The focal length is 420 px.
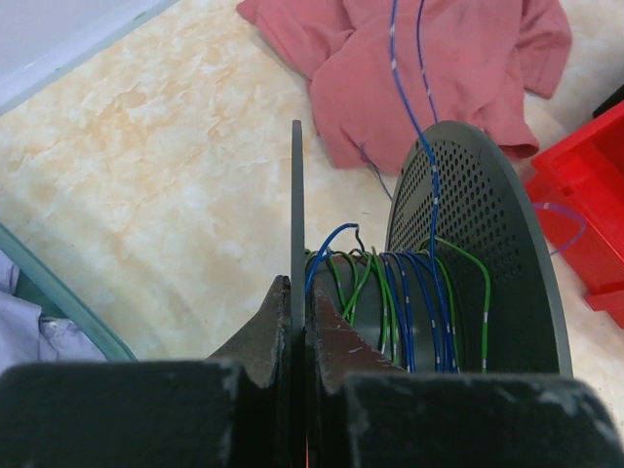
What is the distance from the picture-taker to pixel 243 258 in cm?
40.0

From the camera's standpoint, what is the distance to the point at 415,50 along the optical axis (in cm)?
38.1

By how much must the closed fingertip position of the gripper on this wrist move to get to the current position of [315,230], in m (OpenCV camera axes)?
(0.007, -0.023, 0.255)

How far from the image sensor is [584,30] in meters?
0.45

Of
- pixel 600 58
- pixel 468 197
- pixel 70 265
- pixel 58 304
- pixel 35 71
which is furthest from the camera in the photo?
pixel 35 71

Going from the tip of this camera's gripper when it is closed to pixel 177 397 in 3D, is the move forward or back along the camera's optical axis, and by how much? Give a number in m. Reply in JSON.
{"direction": "back", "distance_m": 0.118}

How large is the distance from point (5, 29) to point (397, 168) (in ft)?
1.43

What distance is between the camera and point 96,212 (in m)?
0.42

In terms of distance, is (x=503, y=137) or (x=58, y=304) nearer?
(x=58, y=304)

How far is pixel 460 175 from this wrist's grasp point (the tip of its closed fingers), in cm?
7.6

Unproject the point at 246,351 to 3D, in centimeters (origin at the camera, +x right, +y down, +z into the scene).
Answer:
(-1.3, 2.3, 8.3)

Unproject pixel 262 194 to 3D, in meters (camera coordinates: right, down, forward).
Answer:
(-0.049, -0.039, 0.417)

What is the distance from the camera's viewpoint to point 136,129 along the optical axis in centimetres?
44.6

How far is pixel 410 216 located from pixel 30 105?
465 mm

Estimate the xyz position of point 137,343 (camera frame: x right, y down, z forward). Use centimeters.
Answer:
(-16.1, 10.1, 38.4)

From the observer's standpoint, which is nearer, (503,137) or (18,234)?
(503,137)

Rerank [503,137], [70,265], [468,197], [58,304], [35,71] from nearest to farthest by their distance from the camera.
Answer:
1. [468,197]
2. [58,304]
3. [503,137]
4. [70,265]
5. [35,71]

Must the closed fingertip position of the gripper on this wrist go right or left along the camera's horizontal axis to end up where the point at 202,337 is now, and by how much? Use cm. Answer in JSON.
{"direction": "left", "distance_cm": 9.6}

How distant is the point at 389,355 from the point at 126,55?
472 millimetres

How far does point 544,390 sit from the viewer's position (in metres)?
0.03

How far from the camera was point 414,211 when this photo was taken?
0.674 ft

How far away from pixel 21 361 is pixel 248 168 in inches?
10.02

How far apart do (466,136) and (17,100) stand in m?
0.51

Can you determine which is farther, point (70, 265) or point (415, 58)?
point (70, 265)

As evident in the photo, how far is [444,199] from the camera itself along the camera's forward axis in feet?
0.58

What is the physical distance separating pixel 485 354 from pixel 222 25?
46.4cm

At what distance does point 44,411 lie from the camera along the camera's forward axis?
31 mm
